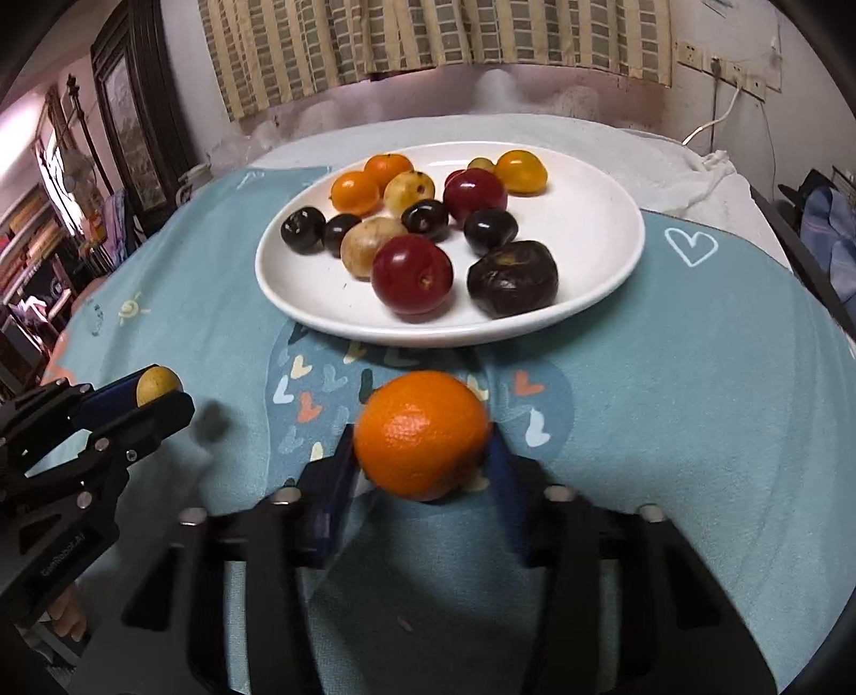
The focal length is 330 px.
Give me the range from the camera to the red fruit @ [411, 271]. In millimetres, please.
Around 142mm.
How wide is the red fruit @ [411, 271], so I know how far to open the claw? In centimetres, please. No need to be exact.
Close to 4cm.
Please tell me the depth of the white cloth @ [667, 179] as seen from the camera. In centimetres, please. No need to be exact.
About 24cm.
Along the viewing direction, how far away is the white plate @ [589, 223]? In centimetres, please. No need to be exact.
Maybe 19cm.
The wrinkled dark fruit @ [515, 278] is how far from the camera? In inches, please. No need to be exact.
5in.
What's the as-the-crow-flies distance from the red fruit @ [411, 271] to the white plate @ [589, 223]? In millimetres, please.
134mm or so.
